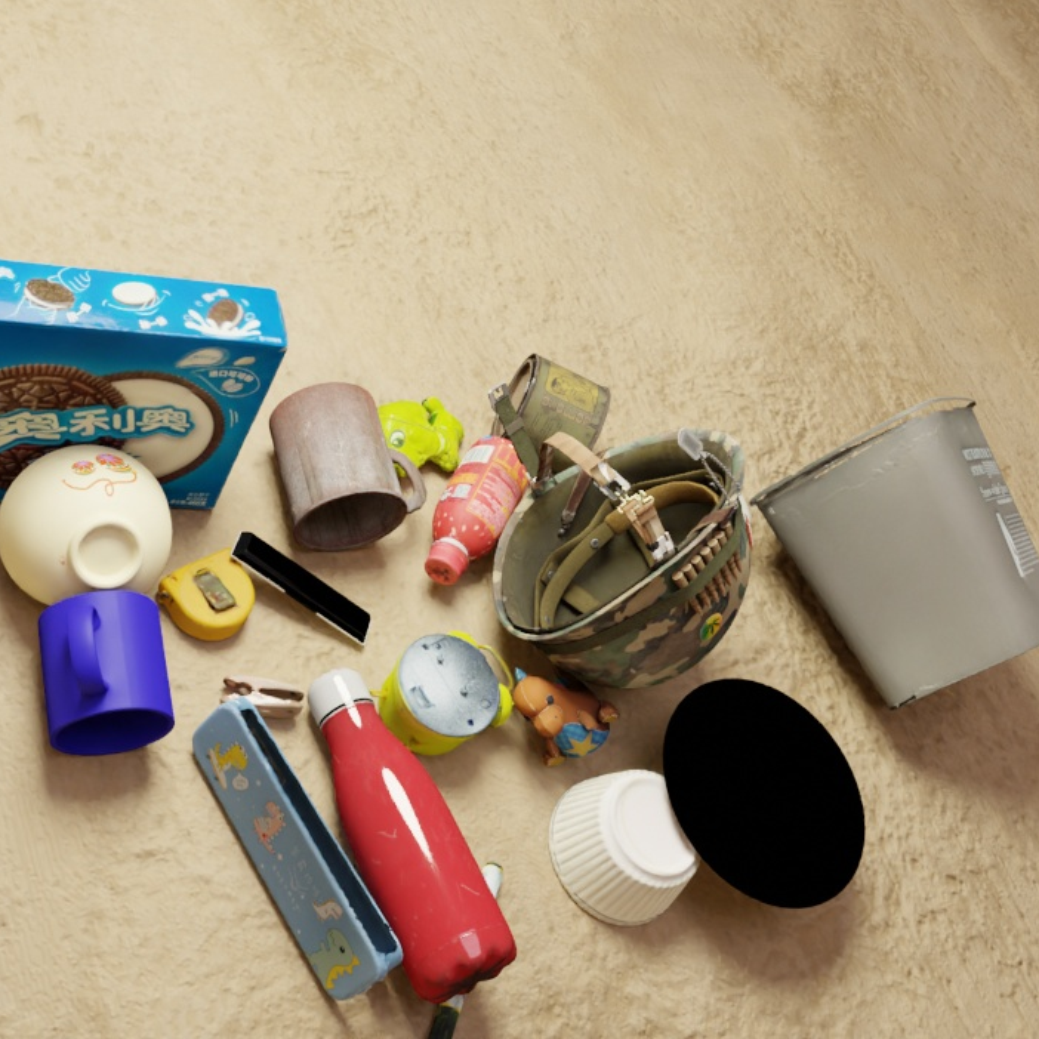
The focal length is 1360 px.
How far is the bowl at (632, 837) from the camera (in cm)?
101.6
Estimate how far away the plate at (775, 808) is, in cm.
103.0
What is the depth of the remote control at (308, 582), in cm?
102.0
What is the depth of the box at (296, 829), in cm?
89.5
